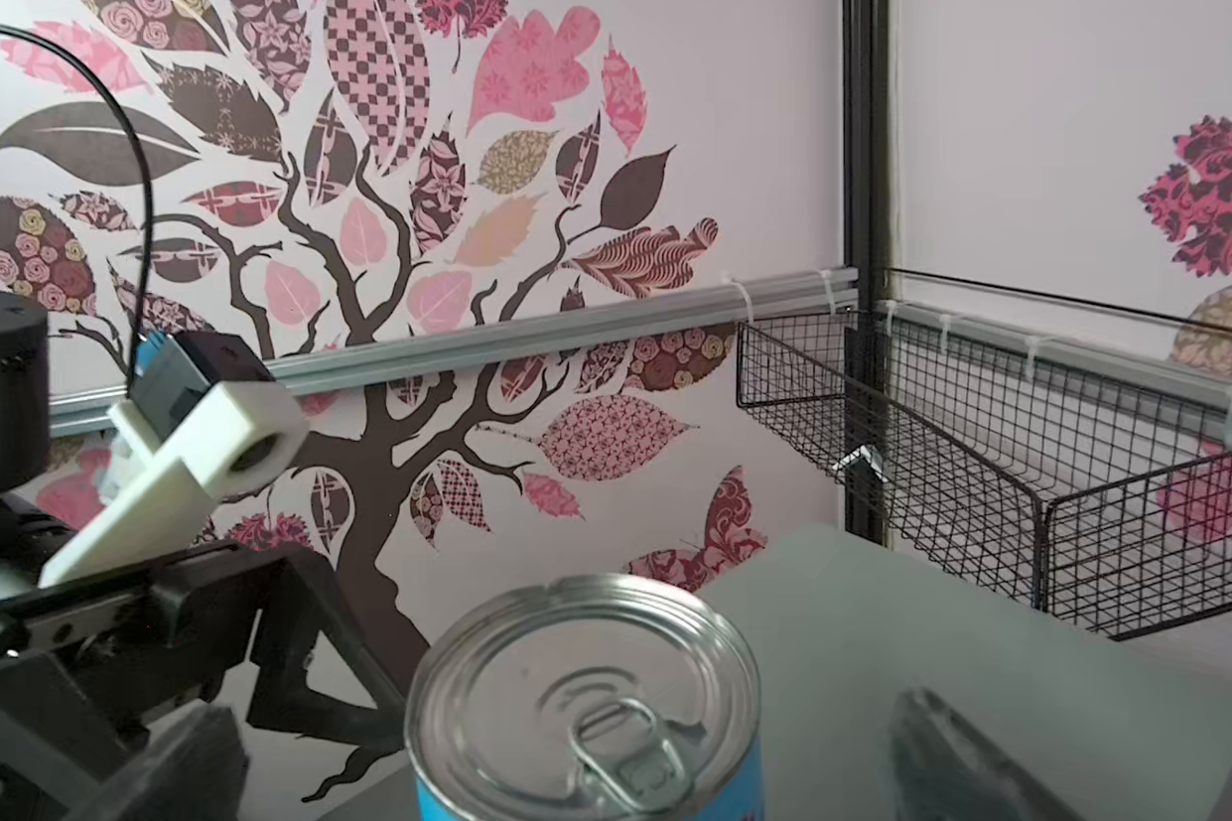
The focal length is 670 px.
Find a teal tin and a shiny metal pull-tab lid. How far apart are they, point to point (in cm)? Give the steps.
Teal tin: at (584, 700), depth ≈ 15.5 cm
Shiny metal pull-tab lid: at (636, 762), depth ≈ 13.8 cm
Offset across the image ≈ 1.1 cm
Depth offset = 15.5 − 13.8 = 1.7 cm
Straight-line distance = √(offset across the image² + depth offset²) = √(1.1² + 1.7²) = 2.0 cm
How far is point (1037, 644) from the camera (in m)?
0.311
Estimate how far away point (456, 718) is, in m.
0.154
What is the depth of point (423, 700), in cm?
16.1
